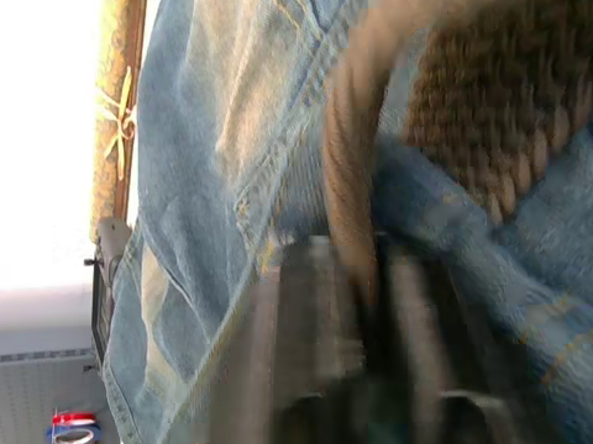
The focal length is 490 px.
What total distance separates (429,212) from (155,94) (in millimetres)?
254

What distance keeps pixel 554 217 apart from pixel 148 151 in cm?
26.2

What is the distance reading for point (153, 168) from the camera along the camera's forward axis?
293 millimetres

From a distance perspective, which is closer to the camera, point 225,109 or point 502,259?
point 502,259

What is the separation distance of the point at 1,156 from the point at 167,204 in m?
0.55

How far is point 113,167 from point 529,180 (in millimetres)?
577

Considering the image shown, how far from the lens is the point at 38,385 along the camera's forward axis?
942mm

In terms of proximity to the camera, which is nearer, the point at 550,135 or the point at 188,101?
the point at 550,135

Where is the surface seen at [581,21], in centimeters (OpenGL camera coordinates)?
(4.4, 3.1, -7.2)

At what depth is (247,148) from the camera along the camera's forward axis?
199mm

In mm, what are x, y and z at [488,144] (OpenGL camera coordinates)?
(36, 15, -89)

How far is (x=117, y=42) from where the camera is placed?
50.6 cm

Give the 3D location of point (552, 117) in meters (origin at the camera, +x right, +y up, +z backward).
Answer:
(0.044, 0.018, -0.081)

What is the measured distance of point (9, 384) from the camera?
923 mm

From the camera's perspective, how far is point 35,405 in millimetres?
994

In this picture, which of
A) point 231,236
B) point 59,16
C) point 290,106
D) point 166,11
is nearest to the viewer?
point 290,106

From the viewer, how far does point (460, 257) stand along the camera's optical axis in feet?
0.28

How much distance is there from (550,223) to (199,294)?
18.9 centimetres

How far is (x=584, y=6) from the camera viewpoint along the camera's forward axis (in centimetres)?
7.1

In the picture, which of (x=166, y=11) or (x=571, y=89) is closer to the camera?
(x=571, y=89)

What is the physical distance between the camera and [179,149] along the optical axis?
0.27 meters

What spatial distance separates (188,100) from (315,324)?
0.745 feet

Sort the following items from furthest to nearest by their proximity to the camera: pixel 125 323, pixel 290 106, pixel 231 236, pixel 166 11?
pixel 125 323
pixel 166 11
pixel 231 236
pixel 290 106
